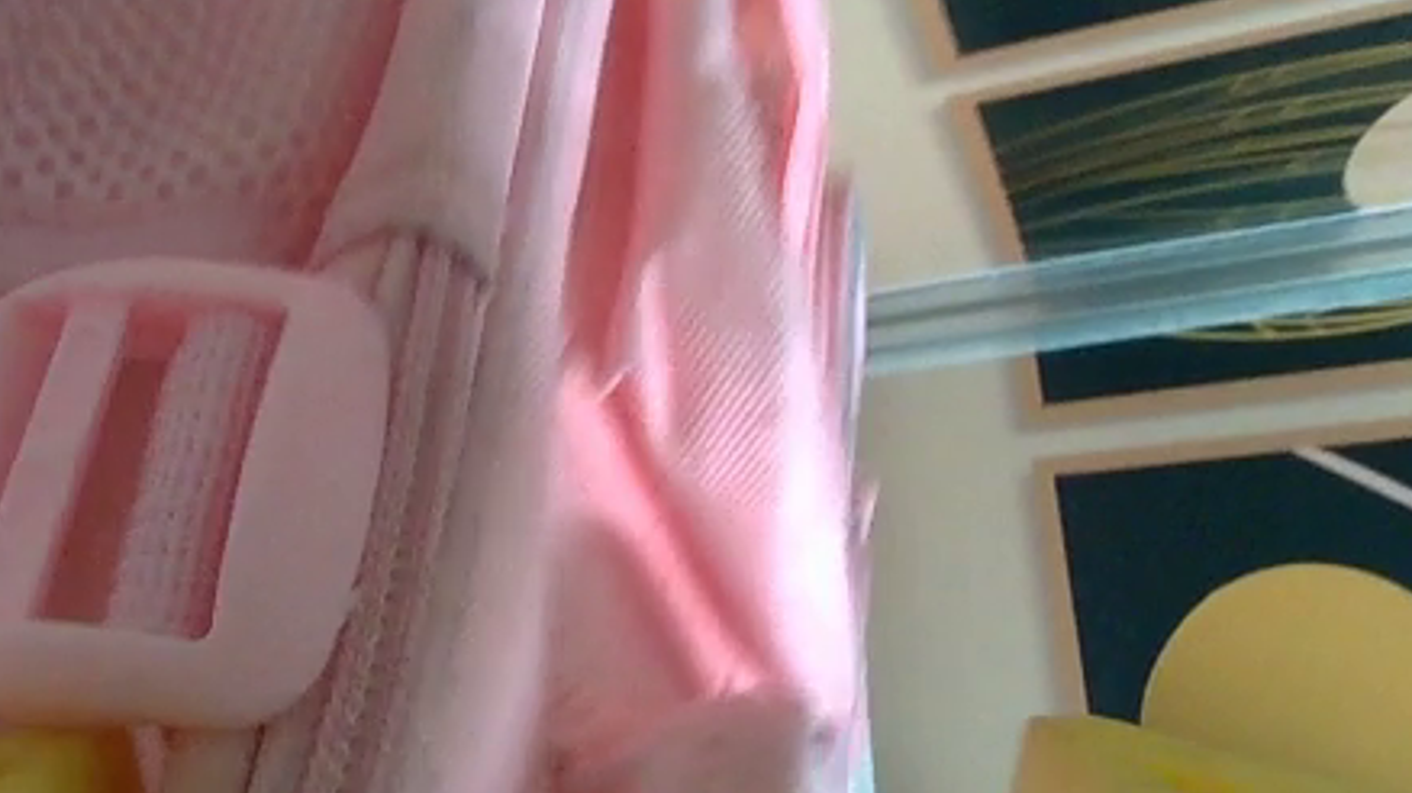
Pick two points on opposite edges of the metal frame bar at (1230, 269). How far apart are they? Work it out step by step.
Physical size ≈ 5.7 cm
Endpoints: (1225, 230), (1238, 326)
Apparent size = √((1238 − 1225)² + (326 − 230)²) = 97 px
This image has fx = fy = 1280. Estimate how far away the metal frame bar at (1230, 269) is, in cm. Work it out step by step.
Depth = focal length × physical size / apparent size = 1280 × 5.7 / 97 = 75.2 cm
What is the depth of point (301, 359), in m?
0.088
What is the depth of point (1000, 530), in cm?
75.5
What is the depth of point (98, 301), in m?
0.090
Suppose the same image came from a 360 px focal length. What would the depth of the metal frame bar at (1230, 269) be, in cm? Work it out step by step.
Depth = focal length × physical size / apparent size = 360 × 5.7 / 97 = 21.2 cm
